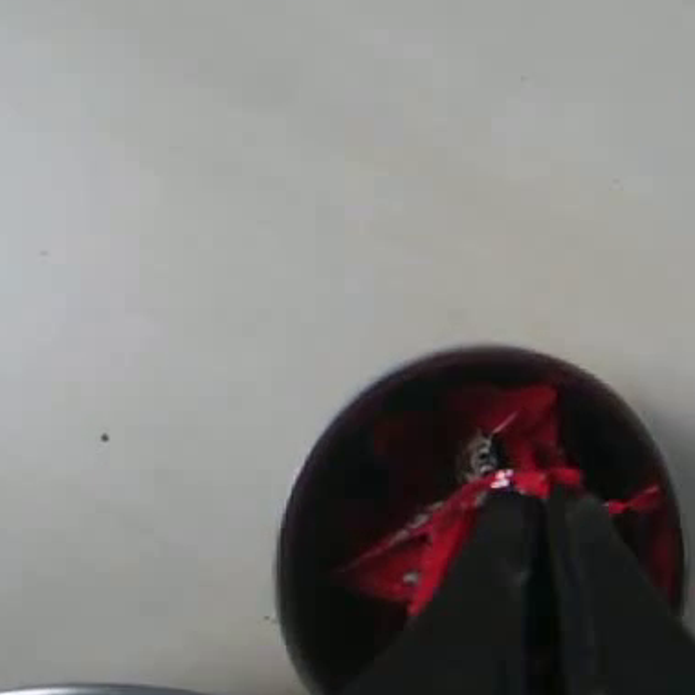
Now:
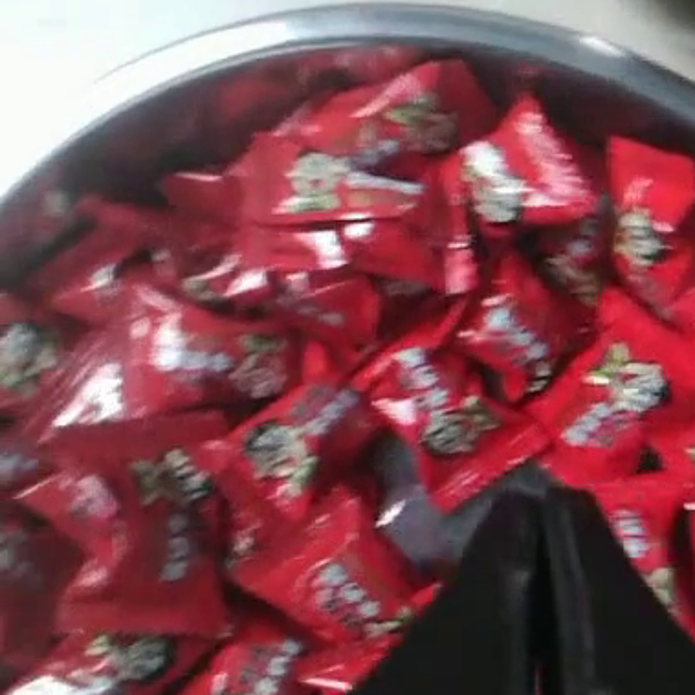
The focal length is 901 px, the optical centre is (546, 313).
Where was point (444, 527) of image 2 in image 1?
out of view
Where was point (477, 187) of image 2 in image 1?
out of view
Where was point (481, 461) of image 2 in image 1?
out of view
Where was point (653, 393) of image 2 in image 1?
out of view
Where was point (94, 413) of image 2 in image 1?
out of view
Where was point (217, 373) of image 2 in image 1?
out of view
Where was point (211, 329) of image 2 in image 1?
out of view
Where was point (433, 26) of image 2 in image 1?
out of view
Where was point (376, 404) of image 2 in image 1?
out of view
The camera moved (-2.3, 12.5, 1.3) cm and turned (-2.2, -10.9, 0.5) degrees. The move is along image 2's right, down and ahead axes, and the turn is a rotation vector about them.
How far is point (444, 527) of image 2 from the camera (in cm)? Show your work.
Same point in image 1: out of view, so can't triangulate
Depth by eye ≈ 19.9 cm
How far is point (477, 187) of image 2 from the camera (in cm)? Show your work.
Same point in image 1: out of view, so can't triangulate
Depth by eye ≈ 17.9 cm
